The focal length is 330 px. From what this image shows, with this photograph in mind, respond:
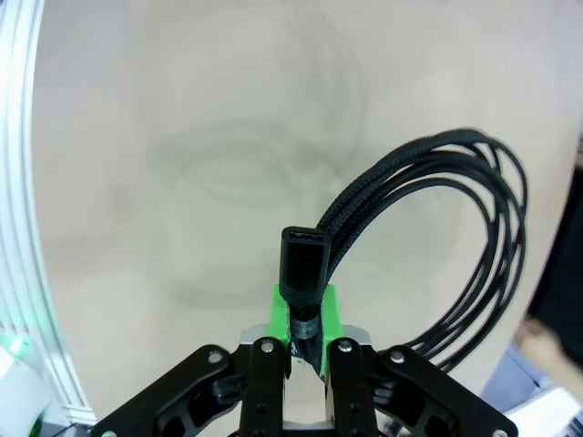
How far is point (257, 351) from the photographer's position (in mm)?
99

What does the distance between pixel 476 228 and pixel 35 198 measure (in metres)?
0.416

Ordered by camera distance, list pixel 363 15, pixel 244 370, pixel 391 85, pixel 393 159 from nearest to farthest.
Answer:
pixel 244 370, pixel 393 159, pixel 363 15, pixel 391 85

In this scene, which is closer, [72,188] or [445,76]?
[72,188]

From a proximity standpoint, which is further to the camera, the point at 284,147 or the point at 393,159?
the point at 284,147

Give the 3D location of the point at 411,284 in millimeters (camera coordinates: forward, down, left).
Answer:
(314, 59, -120)

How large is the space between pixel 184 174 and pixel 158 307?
0.120m

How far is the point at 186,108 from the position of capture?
21.3 centimetres

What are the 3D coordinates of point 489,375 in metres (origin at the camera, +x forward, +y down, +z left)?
(0.439, 0.251, -0.330)

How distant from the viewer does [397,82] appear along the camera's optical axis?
237 mm

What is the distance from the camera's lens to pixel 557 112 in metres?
0.282

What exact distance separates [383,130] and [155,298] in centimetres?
23.6

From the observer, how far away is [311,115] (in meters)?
0.234

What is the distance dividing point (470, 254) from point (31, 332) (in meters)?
0.639

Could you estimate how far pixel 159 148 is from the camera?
21.9 centimetres

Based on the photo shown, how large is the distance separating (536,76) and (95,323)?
51.6 cm

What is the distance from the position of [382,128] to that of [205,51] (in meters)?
0.148

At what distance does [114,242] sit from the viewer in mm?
236

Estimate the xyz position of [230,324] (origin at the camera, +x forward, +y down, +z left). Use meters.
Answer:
(0.285, 0.089, 0.057)

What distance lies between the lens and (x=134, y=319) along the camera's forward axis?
0.263m

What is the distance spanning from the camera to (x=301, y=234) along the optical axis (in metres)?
0.114

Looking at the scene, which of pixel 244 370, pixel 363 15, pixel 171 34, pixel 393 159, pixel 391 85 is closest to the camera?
pixel 244 370

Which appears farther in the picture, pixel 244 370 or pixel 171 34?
pixel 171 34
